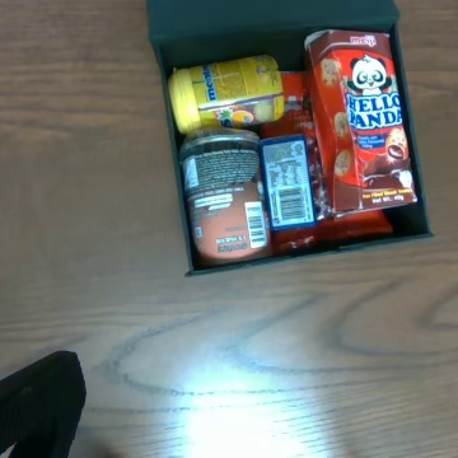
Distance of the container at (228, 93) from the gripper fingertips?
27.8 centimeters
